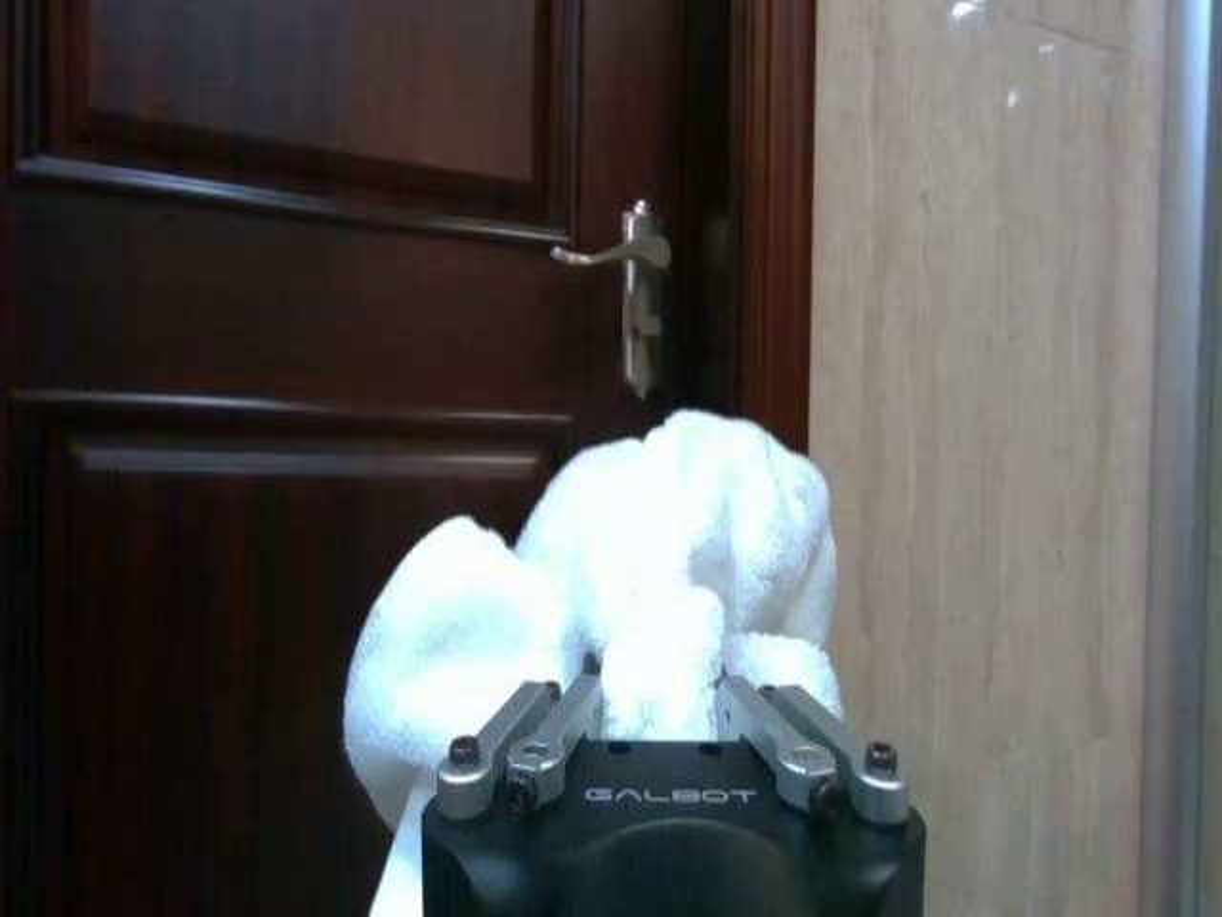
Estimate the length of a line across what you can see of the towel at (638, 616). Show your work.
Actual span ~ 18.1 cm
Edges: (347, 753), (830, 527)
Apparent span = sqrt((830 - 347)**2 + (753 - 527)**2) = 533 px
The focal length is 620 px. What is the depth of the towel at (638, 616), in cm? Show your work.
Depth = focal length * actual span / apparent span = 620 * 18.1 / 533 = 21.1 cm
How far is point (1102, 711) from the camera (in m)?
0.722
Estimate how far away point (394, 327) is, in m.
0.579
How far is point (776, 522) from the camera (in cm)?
21.9
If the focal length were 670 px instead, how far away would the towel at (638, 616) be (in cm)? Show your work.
Depth = focal length * actual span / apparent span = 670 * 18.1 / 533 = 22.8 cm
